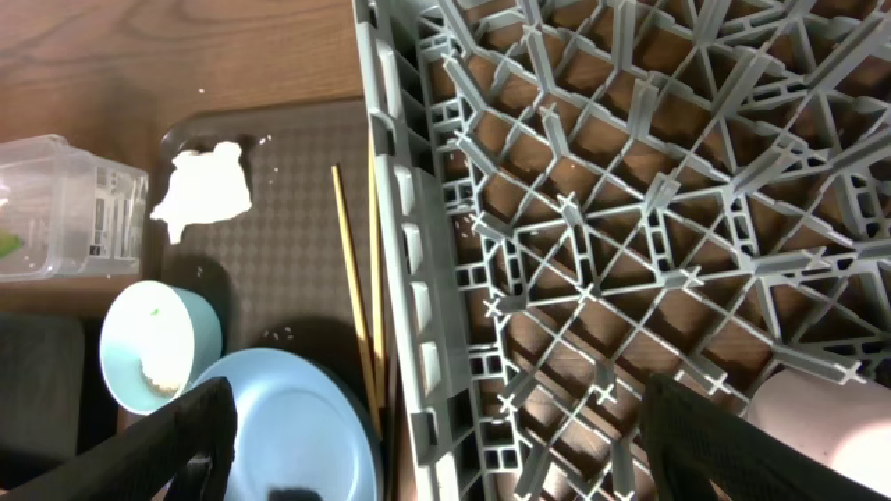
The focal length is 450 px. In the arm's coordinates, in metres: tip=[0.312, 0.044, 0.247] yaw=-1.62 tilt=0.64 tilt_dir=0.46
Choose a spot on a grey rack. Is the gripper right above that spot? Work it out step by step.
Grey rack: pixel (777, 91)
Where the gripper would land: (559, 337)
Gap right in the image ≈ 0.142 m
Gap up in the image ≈ 0.159 m
Image right, in the arm's axes = (cos(yaw), sin(yaw)) = (cos(-1.62), sin(-1.62)) = (-0.049, -0.999)
Image up, in the arm's axes = (-sin(yaw), cos(yaw)) = (0.999, -0.049)
Move = gap right × image right + gap up × image up = 0.142 × (-0.049, -0.999) + 0.159 × (0.999, -0.049) = (0.152, -0.150) m
Target = tip + move = (0.312, 0.044) + (0.152, -0.150) = (0.464, -0.106) m
Distance to move = √(0.152² + (-0.150)²) = 0.214 m
Lined up (within 0.02 m)? 0.214 ≥ 0.02, so no
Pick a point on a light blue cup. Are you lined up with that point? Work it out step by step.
Light blue cup: pixel (149, 301)
Where the gripper would land: (559, 337)
Gap right in the image ≈ -0.377 m
Gap up in the image ≈ 0.025 m
Image right, in the arm's axes = (cos(yaw), sin(yaw)) = (cos(-1.62), sin(-1.62)) = (-0.049, -0.999)
Image up, in the arm's axes = (-sin(yaw), cos(yaw)) = (0.999, -0.049)
Move = gap right × image right + gap up × image up = -0.377 × (-0.049, -0.999) + 0.025 × (0.999, -0.049) = (0.043, 0.375) m
Target = tip + move = (0.312, 0.044) + (0.043, 0.375) = (0.355, 0.419) m
Distance to move = √(0.043² + 0.375²) = 0.377 m
Lined up (within 0.02 m)? 0.377 ≥ 0.02, so no
